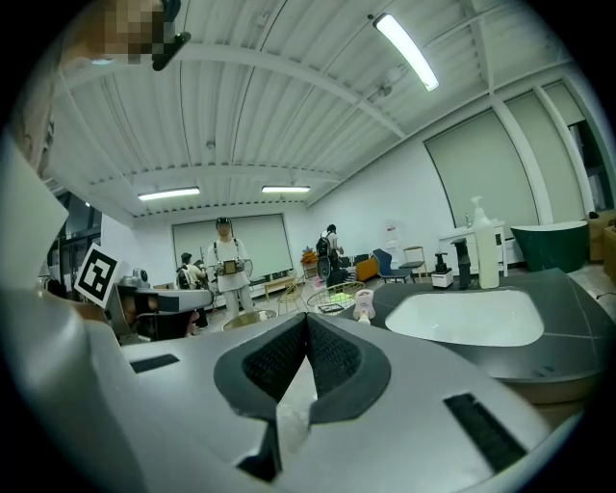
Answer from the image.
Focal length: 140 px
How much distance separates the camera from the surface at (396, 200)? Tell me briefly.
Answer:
From the viewpoint of this photo, the surface at (396, 200) is 9.1 feet away.
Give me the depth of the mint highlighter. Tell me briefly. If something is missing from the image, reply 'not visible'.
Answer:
not visible
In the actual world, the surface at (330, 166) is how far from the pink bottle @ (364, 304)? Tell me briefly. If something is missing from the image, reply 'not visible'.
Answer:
The distance separating the surface at (330, 166) and the pink bottle @ (364, 304) is roughly 11.7 feet.
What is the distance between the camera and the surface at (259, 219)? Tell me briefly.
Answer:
The depth of the surface at (259, 219) is 15.0 feet.
